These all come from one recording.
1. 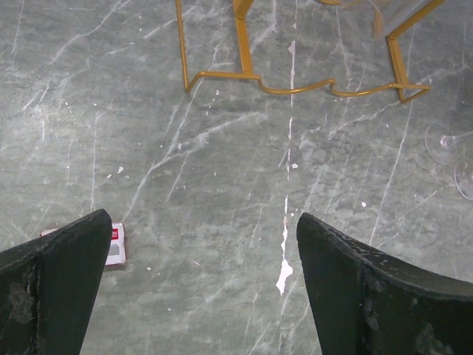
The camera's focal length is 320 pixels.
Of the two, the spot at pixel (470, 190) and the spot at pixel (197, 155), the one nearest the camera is the spot at pixel (197, 155).
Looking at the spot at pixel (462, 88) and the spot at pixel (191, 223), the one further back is the spot at pixel (462, 88).
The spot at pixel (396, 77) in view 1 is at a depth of twenty inches.
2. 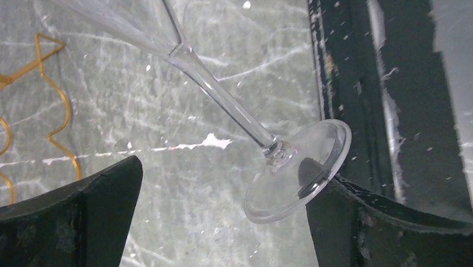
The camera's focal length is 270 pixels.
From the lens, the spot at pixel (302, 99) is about twelve inches away.
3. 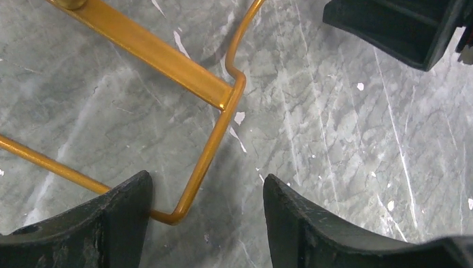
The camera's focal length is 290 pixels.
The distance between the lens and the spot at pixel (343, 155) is eight inches.
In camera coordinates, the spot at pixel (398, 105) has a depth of ten inches.
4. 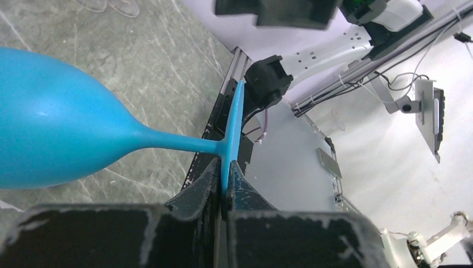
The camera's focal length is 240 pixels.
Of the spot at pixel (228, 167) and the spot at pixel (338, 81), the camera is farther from the spot at pixel (338, 81).
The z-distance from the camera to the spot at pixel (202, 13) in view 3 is seven inches.
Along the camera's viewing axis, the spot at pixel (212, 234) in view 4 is three inches out.
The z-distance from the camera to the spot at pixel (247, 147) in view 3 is seven inches.
